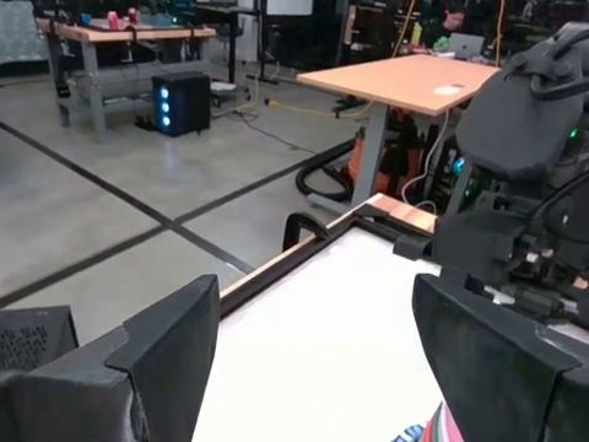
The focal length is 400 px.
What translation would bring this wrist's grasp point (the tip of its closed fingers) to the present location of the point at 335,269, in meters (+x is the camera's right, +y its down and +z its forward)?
(0.071, 0.073, 0.654)

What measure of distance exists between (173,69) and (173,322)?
3.694m

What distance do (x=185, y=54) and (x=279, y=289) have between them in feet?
11.165

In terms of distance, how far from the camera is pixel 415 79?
2.733 m

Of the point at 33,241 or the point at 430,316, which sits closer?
the point at 430,316

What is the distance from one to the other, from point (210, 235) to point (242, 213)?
351 mm

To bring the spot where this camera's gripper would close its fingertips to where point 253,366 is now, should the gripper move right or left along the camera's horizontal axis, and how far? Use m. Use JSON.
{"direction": "left", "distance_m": 0.062}

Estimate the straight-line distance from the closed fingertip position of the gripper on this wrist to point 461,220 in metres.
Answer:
0.252

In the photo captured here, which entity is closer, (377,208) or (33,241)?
(377,208)

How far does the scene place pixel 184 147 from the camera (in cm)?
343.7

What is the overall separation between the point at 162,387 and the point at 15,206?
2.731m

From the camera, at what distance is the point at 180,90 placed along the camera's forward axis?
331.4cm

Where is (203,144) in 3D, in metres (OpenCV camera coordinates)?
(-0.836, -0.695, 3.583)

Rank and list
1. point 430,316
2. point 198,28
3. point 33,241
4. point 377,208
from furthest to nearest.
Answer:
point 198,28, point 33,241, point 377,208, point 430,316

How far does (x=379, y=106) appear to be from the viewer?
2.308 meters

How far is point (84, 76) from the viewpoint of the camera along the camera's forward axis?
283.5 cm

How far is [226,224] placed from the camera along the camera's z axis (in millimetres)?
2402

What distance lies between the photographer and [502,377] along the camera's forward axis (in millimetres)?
71

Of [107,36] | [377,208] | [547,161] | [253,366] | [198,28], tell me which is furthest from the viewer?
[198,28]

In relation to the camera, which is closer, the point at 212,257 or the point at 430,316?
the point at 430,316

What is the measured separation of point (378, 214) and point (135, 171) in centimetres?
240.7

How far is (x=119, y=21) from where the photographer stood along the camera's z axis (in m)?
2.724

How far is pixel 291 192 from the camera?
2.908 meters

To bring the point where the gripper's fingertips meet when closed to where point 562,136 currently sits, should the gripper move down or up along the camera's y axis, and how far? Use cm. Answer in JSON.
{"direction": "up", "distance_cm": 7.4}

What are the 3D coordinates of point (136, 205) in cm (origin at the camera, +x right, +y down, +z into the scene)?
(-100.2, -9.6, 247.4)

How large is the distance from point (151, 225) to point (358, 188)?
1272 mm

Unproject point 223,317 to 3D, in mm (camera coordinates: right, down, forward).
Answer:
(-110, 149, 609)
